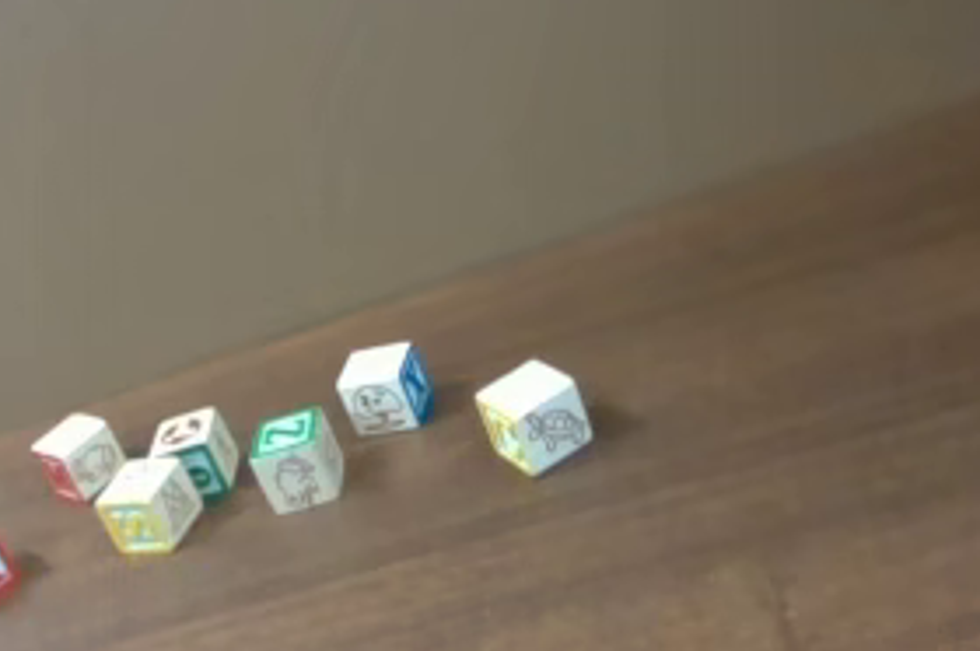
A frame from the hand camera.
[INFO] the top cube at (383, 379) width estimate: 1.6 inches.
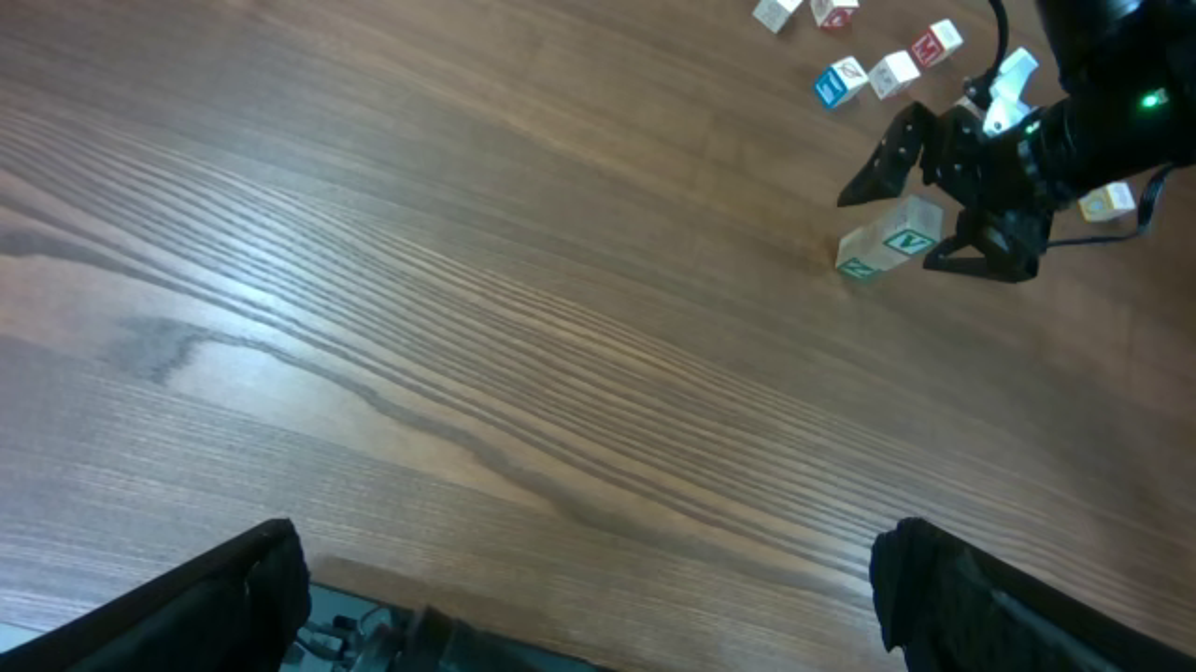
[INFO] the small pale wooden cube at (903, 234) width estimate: 1.6 inches.
